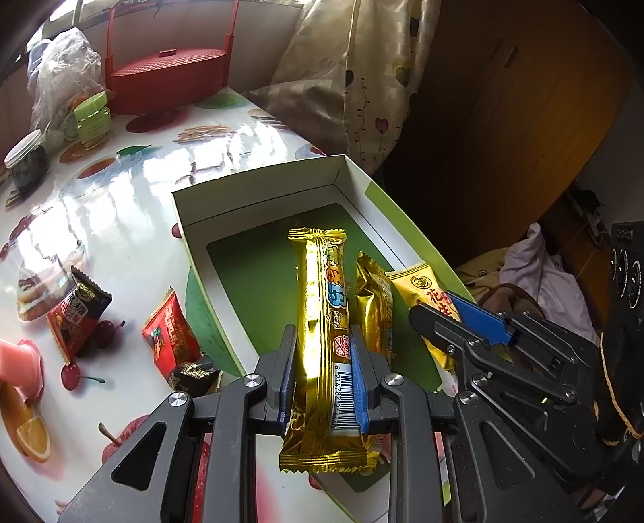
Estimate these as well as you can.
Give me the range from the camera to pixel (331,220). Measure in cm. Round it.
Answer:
~20 centimetres
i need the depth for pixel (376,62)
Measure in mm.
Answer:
~408 millimetres
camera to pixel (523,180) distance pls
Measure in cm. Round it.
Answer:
~53 centimetres
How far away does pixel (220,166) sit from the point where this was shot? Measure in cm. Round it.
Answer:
~21 centimetres
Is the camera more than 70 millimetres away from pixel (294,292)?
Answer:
yep
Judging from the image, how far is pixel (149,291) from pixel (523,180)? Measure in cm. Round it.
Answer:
~89 centimetres
